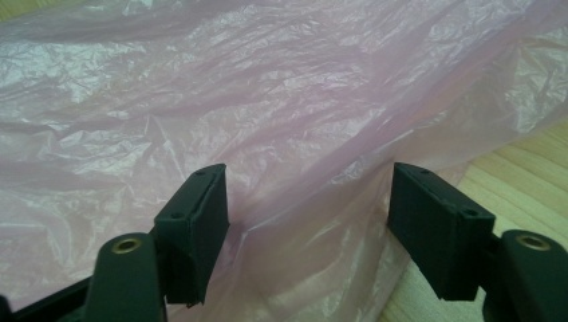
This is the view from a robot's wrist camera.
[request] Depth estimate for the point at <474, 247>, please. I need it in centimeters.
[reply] 6.9 centimeters
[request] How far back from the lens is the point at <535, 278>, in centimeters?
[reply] 5.4 centimeters
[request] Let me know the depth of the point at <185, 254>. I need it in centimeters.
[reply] 6.9 centimeters
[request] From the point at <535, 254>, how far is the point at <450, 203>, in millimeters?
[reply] 19 millimeters
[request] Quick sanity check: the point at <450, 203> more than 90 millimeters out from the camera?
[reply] no
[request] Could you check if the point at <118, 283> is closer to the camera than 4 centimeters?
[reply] no
